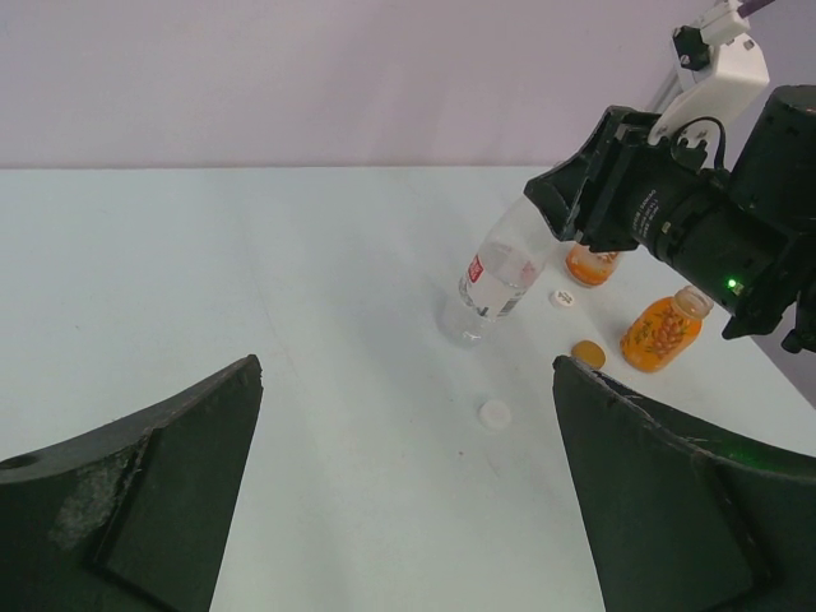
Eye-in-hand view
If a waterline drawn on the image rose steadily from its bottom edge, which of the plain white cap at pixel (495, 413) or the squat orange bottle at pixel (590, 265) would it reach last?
the squat orange bottle
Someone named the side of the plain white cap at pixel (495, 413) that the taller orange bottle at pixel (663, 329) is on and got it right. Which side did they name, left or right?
right
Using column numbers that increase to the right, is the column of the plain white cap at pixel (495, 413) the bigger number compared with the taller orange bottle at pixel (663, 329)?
no
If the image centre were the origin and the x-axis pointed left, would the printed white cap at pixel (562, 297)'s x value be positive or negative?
negative
